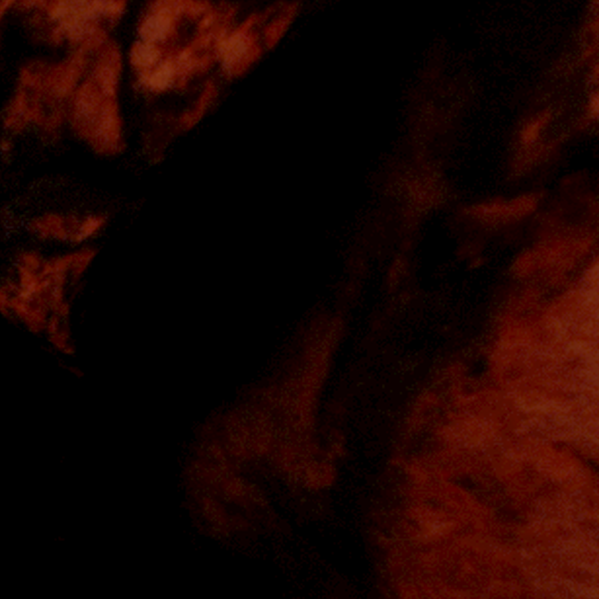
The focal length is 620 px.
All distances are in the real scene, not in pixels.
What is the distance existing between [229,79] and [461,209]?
5.36 feet

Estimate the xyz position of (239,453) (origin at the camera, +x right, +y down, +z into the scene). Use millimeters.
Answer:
(-566, 1462, 5626)

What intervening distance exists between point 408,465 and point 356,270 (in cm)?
146

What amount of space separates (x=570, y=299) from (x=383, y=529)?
2079 mm

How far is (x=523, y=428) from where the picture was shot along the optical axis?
399cm

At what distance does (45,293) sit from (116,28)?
6.34 ft

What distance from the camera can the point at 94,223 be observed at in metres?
4.41

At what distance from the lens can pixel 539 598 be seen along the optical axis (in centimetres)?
389

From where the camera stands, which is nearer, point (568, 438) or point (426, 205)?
point (568, 438)

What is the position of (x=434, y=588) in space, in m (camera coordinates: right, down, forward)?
(0.97, 2.10, 4.32)

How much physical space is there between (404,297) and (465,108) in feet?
3.90

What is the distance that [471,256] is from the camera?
4.22 m

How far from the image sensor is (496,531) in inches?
160

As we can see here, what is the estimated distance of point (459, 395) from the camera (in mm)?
4244

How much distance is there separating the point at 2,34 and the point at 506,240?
3455mm

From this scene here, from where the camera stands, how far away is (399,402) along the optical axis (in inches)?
178

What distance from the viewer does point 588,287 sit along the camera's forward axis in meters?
3.81

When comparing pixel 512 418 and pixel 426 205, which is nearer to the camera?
pixel 512 418

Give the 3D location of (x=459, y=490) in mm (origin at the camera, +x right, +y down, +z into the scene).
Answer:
(1083, 1331, 4226)

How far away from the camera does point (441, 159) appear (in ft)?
14.3
